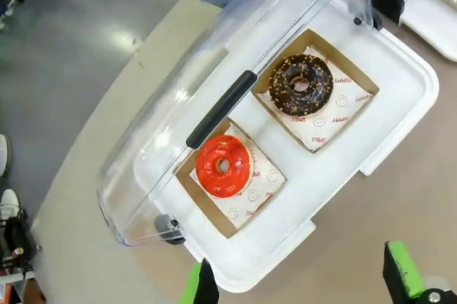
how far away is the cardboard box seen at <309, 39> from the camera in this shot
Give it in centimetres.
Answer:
45
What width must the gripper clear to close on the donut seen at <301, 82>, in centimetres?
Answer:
9
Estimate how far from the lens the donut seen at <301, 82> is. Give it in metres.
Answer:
0.43
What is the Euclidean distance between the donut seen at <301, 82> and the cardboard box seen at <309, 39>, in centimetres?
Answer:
8
